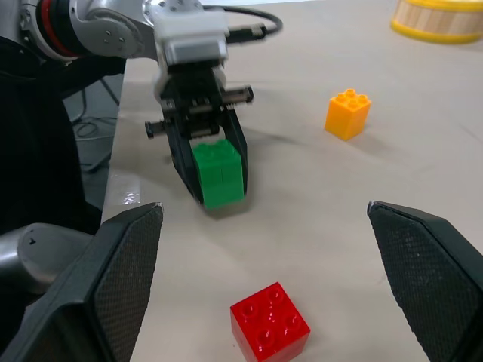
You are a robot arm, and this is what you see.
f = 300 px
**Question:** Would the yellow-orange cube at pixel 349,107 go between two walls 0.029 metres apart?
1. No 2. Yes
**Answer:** 1

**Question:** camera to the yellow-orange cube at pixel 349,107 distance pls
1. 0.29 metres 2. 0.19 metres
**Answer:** 1

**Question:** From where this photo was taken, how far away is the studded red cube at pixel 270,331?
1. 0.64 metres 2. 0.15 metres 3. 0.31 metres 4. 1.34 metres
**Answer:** 2

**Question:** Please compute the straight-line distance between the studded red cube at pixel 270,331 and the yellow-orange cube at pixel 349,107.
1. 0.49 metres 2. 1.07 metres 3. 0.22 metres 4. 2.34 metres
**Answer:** 3

